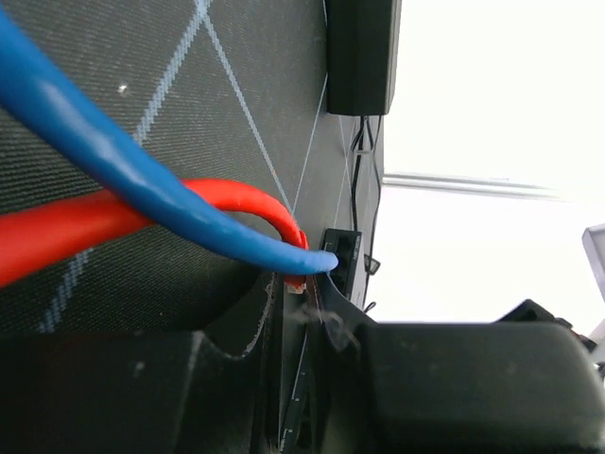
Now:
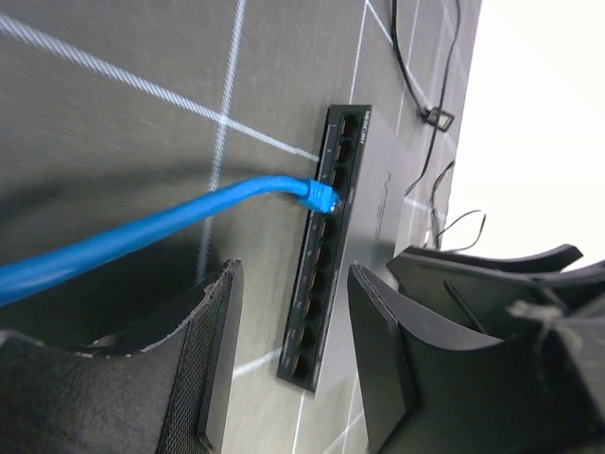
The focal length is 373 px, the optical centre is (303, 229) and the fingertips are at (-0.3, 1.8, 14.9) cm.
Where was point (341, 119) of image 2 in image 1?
[336, 239]
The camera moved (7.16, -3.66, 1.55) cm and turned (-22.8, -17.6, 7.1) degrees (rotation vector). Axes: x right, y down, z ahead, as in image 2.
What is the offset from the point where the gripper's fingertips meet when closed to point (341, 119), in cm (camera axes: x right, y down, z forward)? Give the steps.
Same point in image 1: (336, 239)
Lens distortion: small
Corrected for the turn = (336, 239) rotated by (22.8, 17.6, -7.1) degrees = (459, 64)
Disparity in x = 459 − 341 = 118 px
Pixels from centre = 459 − 303 = 156 px
Depth = (focal length × move right − pixels from centre × move ahead) ÷ disparity = (373 × 7.16 − 156 × 1.55) ÷ 118 = (2670.68 − 241.8) ÷ 118 = 2428.88 ÷ 118 = 20.6 cm
Right of the camera = (x − centre x) × depth ÷ focal length = (341 − 303) × 20.6 ÷ 373 = 2.1 cm
Down from the camera = (y − centre y) × depth ÷ focal length = (119 − 229) × 20.6 ÷ 373 = -6.1 cm
From the fingertips = (right, down, depth) − fingertips = (2.1, -6.1, 20.6) − (-0.3, 1.8, 14.9) = (2.4, -7.9, 5.7) cm
Would closing now pinch that exact spot? no
